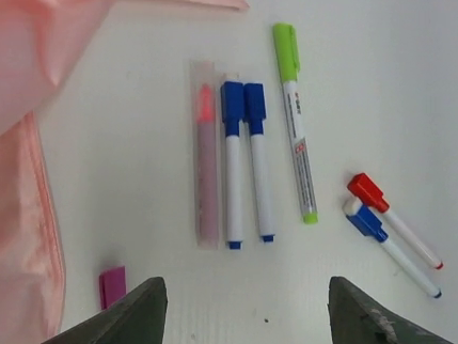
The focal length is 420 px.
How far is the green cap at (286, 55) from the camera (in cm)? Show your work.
Physical span ≈ 3.9 cm
Endpoints: (283, 24), (290, 80)
Span in the image = √((290 - 283)² + (80 - 24)²) = 56 px
Depth = focal length · physical span / span in the image = 420 · 3.9 / 56 = 29.2 cm
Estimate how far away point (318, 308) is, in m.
0.29
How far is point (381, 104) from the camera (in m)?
0.33
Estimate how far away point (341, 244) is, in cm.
30.4
